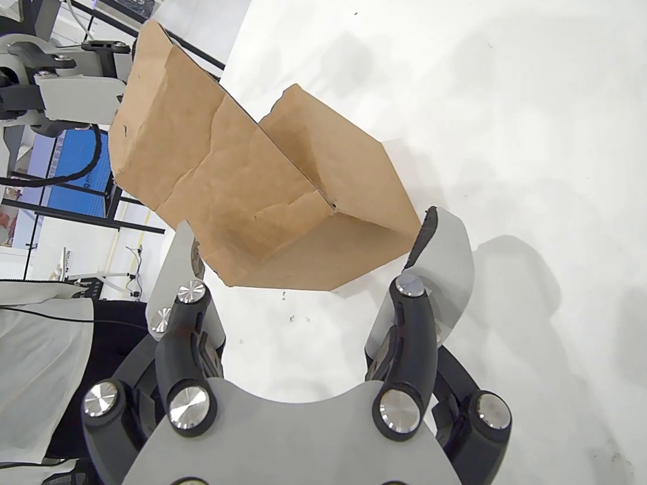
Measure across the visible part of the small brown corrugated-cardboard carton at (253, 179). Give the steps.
True size ≈ 16.2 cm
Edge pixels: (126, 90), (379, 266)
Size in pixels = √((379 − 126)² + (266 − 90)²) = 308 px
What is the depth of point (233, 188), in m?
0.129
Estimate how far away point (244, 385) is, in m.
0.250
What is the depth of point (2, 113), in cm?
14.1
